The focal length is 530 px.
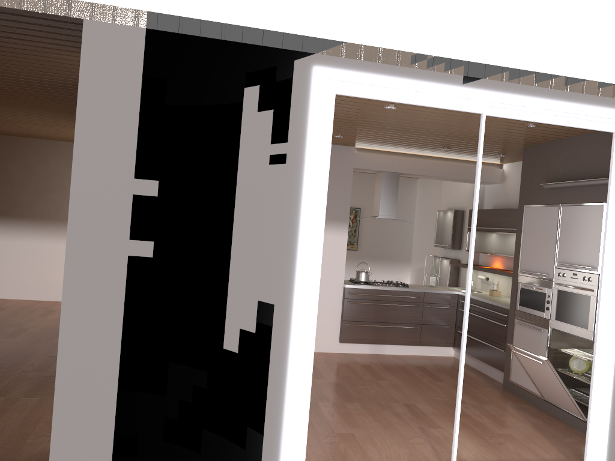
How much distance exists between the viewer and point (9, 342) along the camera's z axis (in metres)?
6.16

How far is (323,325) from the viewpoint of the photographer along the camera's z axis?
6918 millimetres

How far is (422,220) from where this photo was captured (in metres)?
9.90

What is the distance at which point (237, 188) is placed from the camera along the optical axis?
3224 millimetres

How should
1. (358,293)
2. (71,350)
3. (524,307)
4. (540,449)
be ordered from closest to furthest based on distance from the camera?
1. (71,350)
2. (540,449)
3. (524,307)
4. (358,293)

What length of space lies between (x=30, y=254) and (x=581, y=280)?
323 inches

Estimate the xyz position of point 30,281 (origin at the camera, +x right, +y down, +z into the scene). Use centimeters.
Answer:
(-464, 85, 892)

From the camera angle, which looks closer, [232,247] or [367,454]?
[232,247]

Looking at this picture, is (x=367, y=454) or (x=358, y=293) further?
(x=358, y=293)

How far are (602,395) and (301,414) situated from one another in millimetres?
2194

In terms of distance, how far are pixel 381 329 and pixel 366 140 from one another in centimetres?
248

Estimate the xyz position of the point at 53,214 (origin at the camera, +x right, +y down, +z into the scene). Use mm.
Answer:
(-4278, -268, 8957)

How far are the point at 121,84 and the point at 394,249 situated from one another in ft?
25.3

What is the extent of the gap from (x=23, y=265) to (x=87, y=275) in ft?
22.3

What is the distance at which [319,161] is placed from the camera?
11.0 ft

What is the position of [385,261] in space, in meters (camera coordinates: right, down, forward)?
(1.48, 0.59, 10.16)

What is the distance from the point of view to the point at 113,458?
3122 millimetres

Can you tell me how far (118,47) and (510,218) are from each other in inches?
201

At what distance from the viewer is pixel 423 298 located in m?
7.11

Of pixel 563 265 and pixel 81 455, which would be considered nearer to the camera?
pixel 81 455

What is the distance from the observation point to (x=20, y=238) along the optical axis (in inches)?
349

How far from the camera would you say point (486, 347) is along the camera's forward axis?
6.42m

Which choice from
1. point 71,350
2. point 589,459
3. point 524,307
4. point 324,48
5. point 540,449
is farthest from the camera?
point 524,307
